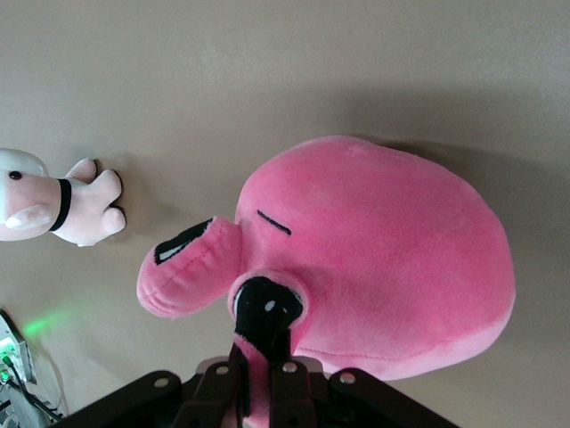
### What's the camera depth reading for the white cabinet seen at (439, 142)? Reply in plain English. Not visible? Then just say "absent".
absent

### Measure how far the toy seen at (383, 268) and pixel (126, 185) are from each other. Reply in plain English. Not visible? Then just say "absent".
The Euclidean distance from the toy seen at (383, 268) to pixel (126, 185) measures 433 mm.

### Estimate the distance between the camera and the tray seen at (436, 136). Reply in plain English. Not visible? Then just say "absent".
absent

